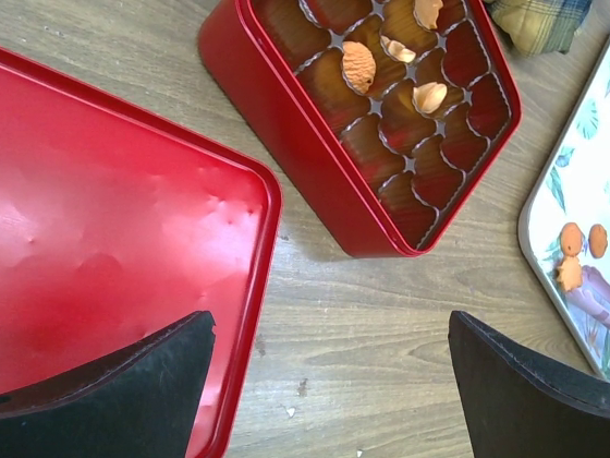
With respect to the fingers, the red lid at [133, 224] is located on the left.
Right now, the gridded insert at [410, 185] is 164 millimeters from the gripper tips.
The distance from the fingertips to the plaid cloth at [540, 26] is 404 millimeters.
Counting only the direction the gripper points, the red lid at [133, 224] is ahead of the jaw tips by 78 millimeters.
